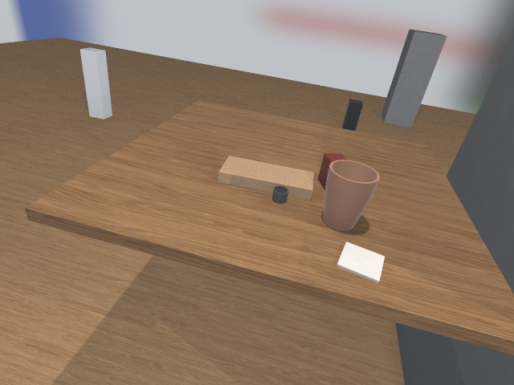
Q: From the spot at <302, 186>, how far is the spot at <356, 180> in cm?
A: 11.3 cm
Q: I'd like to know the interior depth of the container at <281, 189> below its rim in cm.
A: 2.0 cm
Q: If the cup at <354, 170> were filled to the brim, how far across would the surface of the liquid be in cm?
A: 8.1 cm
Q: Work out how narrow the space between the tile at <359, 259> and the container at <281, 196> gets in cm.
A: 15.2 cm
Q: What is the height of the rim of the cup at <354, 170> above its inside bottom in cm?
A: 11.0 cm
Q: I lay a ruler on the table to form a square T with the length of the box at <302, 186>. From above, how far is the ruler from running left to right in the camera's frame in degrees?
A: 84°
